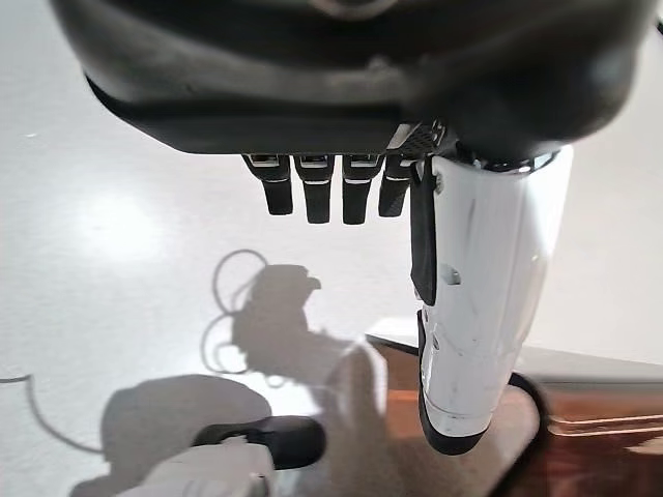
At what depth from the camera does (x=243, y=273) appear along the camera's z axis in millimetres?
548

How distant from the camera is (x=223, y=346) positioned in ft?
1.655

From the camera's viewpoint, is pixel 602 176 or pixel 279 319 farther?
pixel 602 176

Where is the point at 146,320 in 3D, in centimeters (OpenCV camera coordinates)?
(-28.3, 11.4, 49.3)

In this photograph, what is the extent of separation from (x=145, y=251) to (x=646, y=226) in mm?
1074

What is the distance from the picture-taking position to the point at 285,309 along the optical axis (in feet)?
1.785

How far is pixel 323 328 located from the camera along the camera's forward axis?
0.548m

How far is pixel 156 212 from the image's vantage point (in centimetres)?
55.0

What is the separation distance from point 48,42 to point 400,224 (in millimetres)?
731

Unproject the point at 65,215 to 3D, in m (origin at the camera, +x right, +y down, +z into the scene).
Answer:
(-0.423, -0.042, 0.518)

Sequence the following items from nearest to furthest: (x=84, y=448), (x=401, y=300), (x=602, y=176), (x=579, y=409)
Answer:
(x=579, y=409), (x=84, y=448), (x=401, y=300), (x=602, y=176)

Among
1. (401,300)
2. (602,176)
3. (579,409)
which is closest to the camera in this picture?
(579,409)

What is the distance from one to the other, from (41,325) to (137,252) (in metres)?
0.152

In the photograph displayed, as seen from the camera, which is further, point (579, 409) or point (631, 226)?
point (631, 226)

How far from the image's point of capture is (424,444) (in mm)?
524

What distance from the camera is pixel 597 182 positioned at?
80.9cm

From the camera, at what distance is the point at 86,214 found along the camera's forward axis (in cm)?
52.5

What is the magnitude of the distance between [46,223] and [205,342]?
0.304 meters

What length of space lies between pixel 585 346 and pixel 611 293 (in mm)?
144

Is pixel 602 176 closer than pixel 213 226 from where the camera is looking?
No

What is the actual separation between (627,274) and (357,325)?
25.13 inches

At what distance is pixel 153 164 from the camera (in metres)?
0.577

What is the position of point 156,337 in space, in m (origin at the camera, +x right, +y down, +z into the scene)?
(-0.266, 0.137, 0.489)
